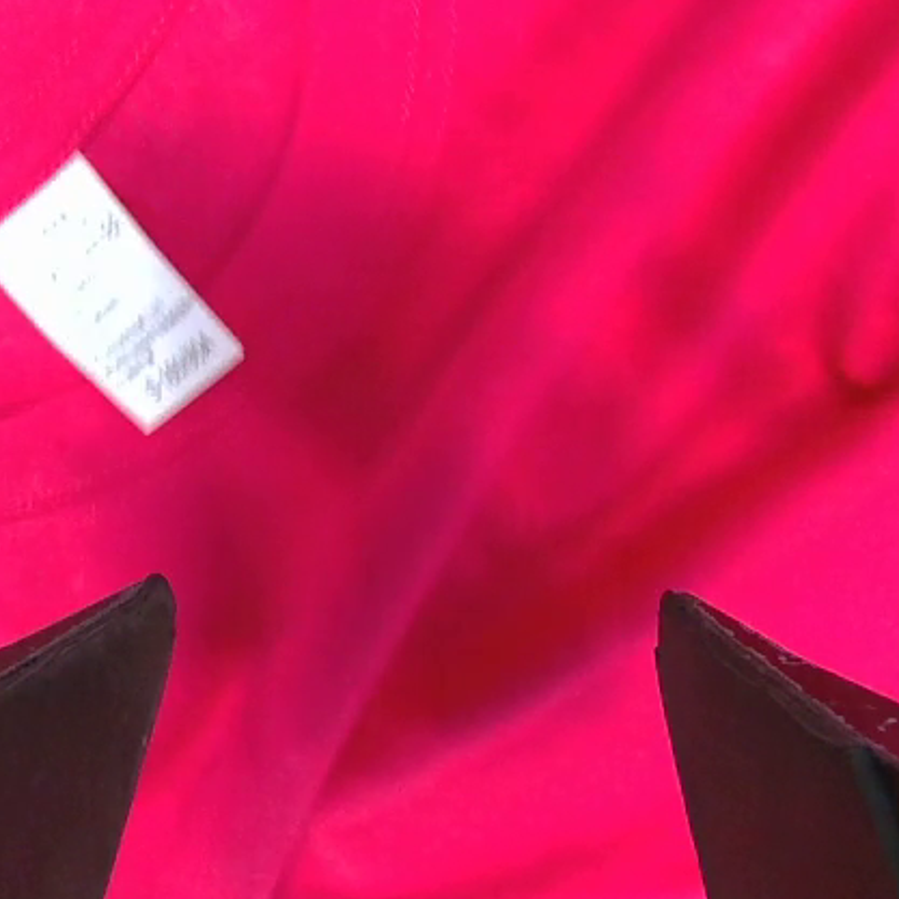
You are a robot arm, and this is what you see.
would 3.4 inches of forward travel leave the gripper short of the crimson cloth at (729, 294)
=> No
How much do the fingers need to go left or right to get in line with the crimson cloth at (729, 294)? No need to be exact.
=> Right by 6 centimeters
